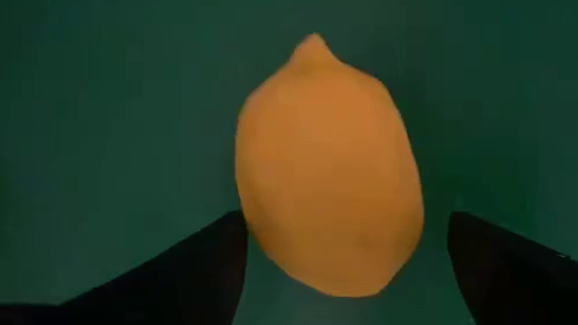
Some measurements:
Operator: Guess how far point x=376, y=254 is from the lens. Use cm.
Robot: 9.2 centimeters
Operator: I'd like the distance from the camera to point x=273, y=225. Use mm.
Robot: 94 millimeters
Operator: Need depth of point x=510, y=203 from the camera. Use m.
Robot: 0.118 meters
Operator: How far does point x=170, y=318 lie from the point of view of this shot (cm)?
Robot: 6.3 centimeters
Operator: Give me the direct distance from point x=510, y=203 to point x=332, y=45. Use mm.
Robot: 78 millimeters
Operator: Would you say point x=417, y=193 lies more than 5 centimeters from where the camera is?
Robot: Yes
